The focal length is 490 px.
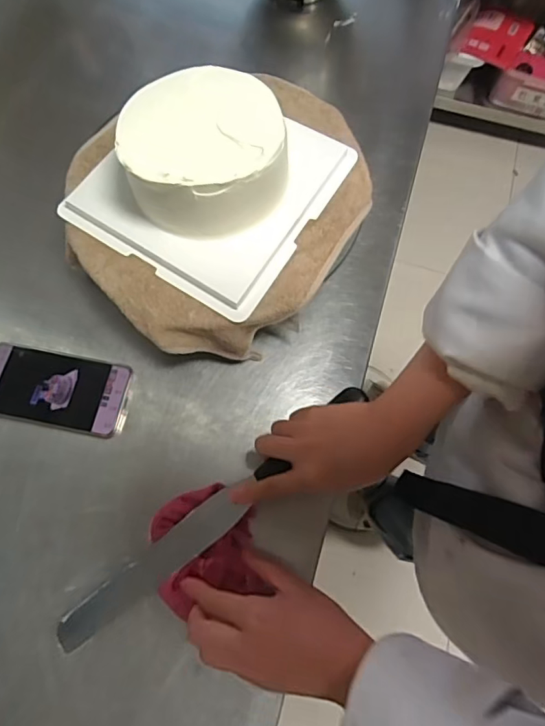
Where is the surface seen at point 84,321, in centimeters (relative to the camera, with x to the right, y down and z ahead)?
(-21.5, -5.5, 55.4)

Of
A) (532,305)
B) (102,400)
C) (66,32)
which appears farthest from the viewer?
(66,32)

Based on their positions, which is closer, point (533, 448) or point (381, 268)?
point (533, 448)

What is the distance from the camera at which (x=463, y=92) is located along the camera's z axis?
135.5 centimetres

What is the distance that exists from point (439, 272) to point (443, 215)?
0.653ft

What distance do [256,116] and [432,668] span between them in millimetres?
434

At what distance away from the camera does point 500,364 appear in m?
0.351

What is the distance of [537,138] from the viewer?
4.804ft

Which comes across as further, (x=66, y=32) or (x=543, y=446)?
(x=66, y=32)

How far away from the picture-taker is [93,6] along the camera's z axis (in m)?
1.084

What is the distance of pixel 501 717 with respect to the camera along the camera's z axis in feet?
1.132

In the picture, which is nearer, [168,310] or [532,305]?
[532,305]

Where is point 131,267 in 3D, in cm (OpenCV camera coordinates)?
(-13.8, -9.9, 46.6)

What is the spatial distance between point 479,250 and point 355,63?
48.6 cm

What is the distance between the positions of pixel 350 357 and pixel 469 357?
194 millimetres

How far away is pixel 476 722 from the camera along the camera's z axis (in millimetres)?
342

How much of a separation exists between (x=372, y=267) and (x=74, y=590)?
442 mm

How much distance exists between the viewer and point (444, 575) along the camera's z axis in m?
0.470

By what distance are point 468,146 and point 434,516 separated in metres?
1.435

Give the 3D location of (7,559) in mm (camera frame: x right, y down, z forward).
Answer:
(-245, 169, 493)

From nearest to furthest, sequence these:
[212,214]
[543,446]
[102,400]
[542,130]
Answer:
[543,446], [212,214], [102,400], [542,130]

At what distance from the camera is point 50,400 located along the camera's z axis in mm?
524

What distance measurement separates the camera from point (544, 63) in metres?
1.215
